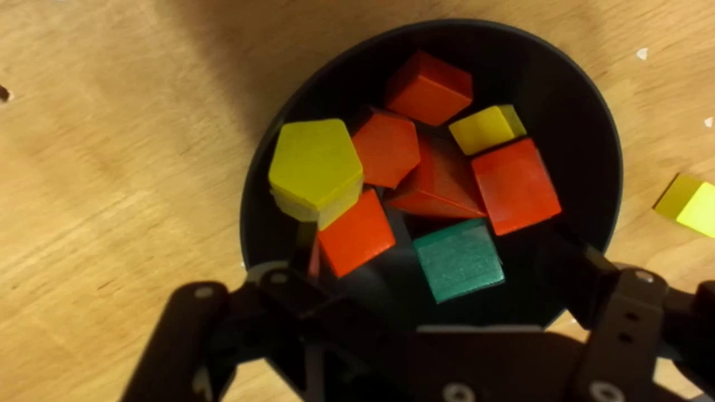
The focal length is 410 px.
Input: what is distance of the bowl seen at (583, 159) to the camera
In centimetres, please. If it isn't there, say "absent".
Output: 19.4
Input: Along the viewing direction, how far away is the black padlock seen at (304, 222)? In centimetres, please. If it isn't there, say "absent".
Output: absent
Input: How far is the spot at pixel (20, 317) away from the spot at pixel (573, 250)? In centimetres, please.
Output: 29.4
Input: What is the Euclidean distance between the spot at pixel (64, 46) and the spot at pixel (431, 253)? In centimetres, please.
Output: 20.6
